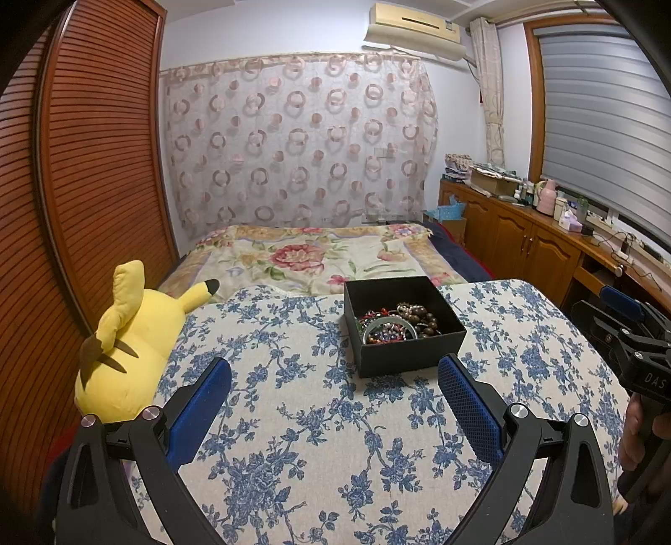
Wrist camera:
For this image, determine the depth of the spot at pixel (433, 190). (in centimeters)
Roughly 217.8 centimeters.
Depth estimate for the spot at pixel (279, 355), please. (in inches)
Roughly 12.5 inches.
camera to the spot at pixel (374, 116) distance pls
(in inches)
About 69.6 inches.
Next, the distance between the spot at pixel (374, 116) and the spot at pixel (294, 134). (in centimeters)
Close to 67.4 centimeters.
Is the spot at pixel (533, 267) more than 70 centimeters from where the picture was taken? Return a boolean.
true
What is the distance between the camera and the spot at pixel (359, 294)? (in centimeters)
Its depth is about 36.7 centimeters.
